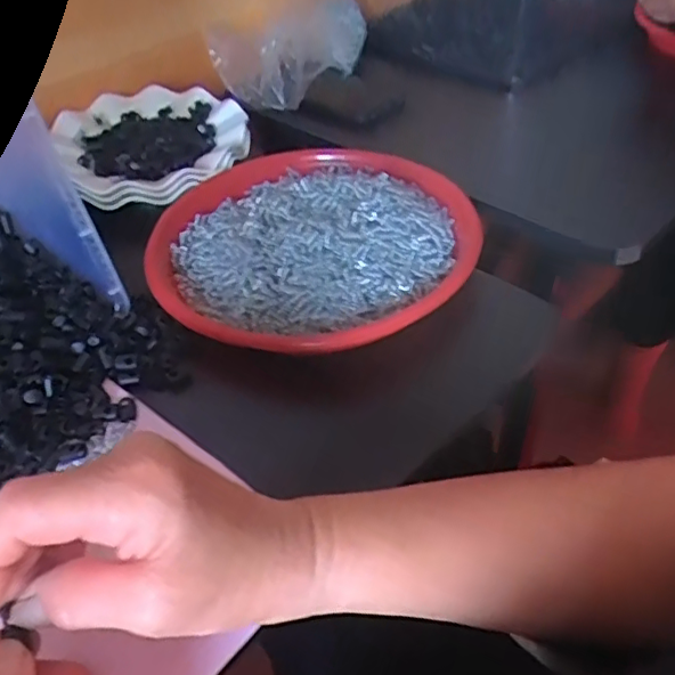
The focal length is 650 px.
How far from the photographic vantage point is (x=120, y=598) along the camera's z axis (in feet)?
0.750

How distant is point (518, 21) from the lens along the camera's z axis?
2.007 ft

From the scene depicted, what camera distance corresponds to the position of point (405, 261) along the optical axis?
1.492 ft

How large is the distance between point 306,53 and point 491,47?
19.6 cm

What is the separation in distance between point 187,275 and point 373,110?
47.9 cm

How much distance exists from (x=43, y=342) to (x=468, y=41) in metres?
0.551

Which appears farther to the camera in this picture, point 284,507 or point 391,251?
point 391,251

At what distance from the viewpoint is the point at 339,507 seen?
0.290 meters

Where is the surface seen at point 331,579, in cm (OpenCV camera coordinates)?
(-0.3, 10.0, 26.8)

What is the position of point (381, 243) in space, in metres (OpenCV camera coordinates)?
(0.031, -0.066, 0.456)

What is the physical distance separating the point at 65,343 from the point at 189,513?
0.749 feet

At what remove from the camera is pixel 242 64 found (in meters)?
0.663

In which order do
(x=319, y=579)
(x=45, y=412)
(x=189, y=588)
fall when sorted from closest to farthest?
(x=189, y=588), (x=319, y=579), (x=45, y=412)

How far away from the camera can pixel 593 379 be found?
43.92 inches

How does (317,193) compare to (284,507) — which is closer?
(284,507)

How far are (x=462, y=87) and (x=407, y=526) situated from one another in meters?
0.563

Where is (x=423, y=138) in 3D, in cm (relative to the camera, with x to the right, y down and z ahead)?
(10.8, -25.0, 81.7)

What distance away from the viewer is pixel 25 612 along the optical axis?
252 millimetres

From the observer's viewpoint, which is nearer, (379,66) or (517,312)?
(517,312)

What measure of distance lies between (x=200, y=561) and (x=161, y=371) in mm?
200

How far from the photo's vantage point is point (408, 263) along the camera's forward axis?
1.492ft

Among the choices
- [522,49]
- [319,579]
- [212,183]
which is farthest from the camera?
[522,49]

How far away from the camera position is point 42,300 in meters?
0.429
